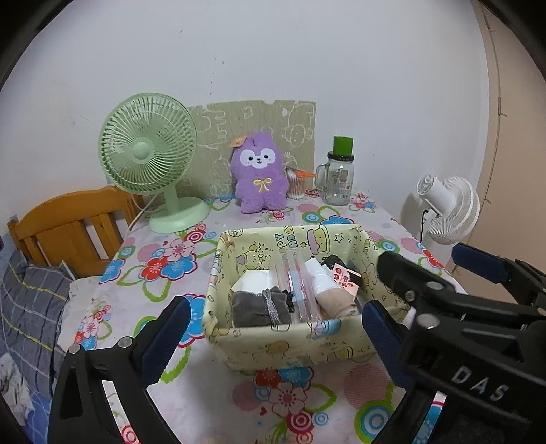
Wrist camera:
<question>With the camera turning rightward, would whatever is at the centre of the current view leave the shot later or earlier than the white fan seen at (447, 208)?
1. earlier
2. later</question>
<answer>1</answer>
<question>To tow the white fan seen at (447, 208) toward the nearer side edge of the picture, do you pull it right?
1. no
2. yes</question>
<answer>2</answer>
<question>If this were one lens of a stereo pair, which would show the larger disparity between left and right images: the green desk fan seen at (147, 161) or the grey pouch?
1. the green desk fan
2. the grey pouch</question>
<answer>2</answer>
<question>Would moving the purple plush toy a bit to the left, as the camera sees it, bring it sideways closer to the green desk fan seen at (147, 161)?
1. yes
2. no</question>
<answer>1</answer>
<question>If the green desk fan seen at (147, 161) and the purple plush toy were towed in a line straight toward the camera, would the green desk fan seen at (147, 161) be in front?
1. yes
2. no</question>
<answer>1</answer>
<question>Suppose someone rolled the purple plush toy directly at the green desk fan seen at (147, 161). Would it head toward the left or right of the photo?
1. right
2. left</question>
<answer>2</answer>
